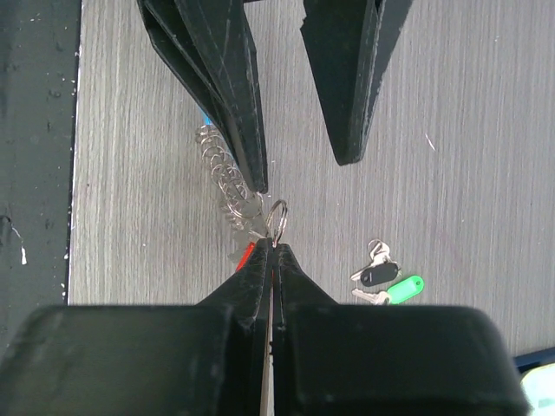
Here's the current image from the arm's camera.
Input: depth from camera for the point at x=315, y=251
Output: Approximately 35.7 cm.
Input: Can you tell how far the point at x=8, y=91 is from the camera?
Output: Close to 25.8 cm.
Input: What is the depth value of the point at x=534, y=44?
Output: Maybe 46.0 cm.
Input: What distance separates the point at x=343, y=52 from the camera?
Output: It's about 12.4 cm away.
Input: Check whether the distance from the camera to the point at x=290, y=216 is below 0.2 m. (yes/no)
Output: no
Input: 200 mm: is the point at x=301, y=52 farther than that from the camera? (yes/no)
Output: yes
